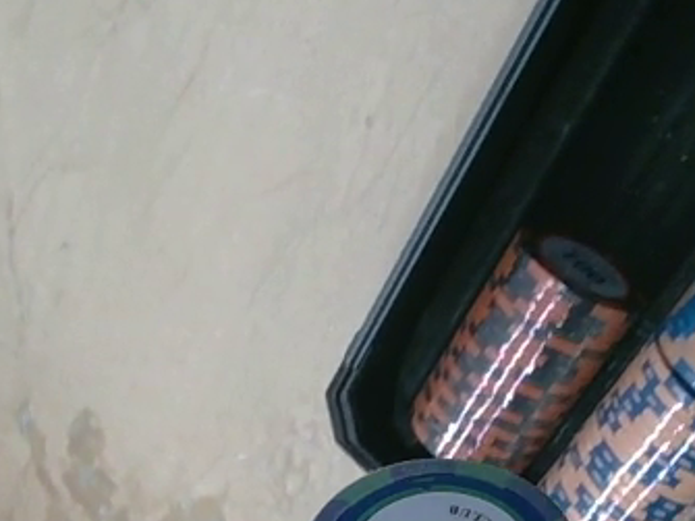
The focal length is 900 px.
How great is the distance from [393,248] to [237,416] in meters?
0.114

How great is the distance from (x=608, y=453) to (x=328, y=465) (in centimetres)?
15.3

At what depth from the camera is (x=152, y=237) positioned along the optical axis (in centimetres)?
39.0

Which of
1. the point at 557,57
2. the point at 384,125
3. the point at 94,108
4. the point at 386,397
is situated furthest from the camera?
the point at 94,108

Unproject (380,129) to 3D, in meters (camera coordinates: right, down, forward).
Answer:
(0.012, -0.043, 0.306)

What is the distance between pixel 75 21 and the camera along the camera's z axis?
394 mm

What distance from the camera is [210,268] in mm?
372

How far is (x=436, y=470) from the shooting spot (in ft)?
0.425

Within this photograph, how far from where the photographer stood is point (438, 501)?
0.125 meters

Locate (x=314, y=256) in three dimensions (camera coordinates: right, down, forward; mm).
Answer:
(-11, -1, 334)

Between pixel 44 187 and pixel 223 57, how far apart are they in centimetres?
13.2

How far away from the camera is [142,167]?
15.17 inches

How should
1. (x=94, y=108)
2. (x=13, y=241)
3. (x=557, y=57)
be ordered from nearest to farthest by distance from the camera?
1. (x=557, y=57)
2. (x=94, y=108)
3. (x=13, y=241)

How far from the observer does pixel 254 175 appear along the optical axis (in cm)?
34.6

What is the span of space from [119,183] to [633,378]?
0.251 metres

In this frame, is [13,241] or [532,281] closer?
[532,281]

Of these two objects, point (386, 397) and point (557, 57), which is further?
point (386, 397)

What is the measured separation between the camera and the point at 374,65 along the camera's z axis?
11.92 inches

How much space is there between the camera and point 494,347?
0.236 m

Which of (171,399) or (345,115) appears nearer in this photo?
(345,115)

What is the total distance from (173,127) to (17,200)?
11.8 cm

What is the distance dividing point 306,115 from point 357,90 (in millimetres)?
25

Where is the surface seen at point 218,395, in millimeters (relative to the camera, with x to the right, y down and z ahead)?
(-53, 57, 383)
